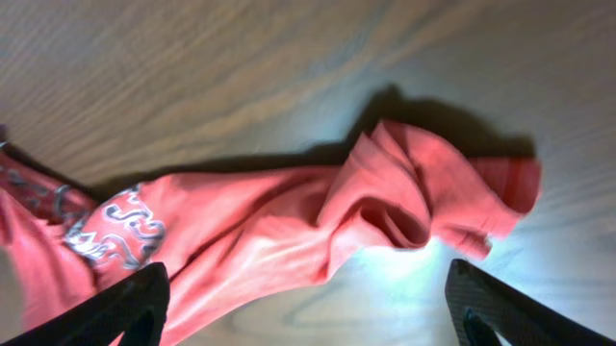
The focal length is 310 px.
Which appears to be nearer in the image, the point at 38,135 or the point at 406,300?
the point at 406,300

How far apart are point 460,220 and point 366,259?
111 millimetres

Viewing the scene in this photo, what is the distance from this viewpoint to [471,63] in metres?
0.196

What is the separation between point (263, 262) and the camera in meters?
0.286

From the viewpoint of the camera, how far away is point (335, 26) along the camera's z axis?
20.7cm

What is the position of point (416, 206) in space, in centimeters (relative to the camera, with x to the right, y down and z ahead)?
(7.4, 2.3, 20.8)

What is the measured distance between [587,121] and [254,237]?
24.9 cm

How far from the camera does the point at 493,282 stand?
7.6 cm

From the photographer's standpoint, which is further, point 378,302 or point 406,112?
point 378,302

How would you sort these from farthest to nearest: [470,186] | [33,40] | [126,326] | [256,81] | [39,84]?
[39,84] > [33,40] > [256,81] > [470,186] > [126,326]

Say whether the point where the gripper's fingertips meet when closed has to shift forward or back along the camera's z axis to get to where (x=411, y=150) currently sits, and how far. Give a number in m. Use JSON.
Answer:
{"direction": "forward", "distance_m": 0.116}

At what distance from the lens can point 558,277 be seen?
25.3 centimetres

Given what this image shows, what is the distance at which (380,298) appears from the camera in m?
0.318

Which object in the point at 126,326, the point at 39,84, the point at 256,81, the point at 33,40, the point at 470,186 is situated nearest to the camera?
the point at 126,326

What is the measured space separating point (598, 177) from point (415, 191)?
126 mm

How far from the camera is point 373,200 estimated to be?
0.717ft

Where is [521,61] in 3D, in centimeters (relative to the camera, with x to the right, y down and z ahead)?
(13.2, -6.8, 18.8)

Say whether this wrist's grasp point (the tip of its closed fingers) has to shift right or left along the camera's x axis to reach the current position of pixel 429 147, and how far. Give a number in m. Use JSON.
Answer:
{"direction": "right", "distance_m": 0.083}

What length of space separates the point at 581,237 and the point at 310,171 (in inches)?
8.29

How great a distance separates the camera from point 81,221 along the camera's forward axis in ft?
1.149

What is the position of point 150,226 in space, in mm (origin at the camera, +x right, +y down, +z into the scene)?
(-166, 59, 333)

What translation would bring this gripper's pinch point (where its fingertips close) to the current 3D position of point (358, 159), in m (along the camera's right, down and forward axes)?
(0.037, -0.044, 0.120)

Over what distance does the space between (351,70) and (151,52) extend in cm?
16.3

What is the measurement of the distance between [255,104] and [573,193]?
24.1 centimetres

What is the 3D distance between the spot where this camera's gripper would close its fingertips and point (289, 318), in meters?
0.317

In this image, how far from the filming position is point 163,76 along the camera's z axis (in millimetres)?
259
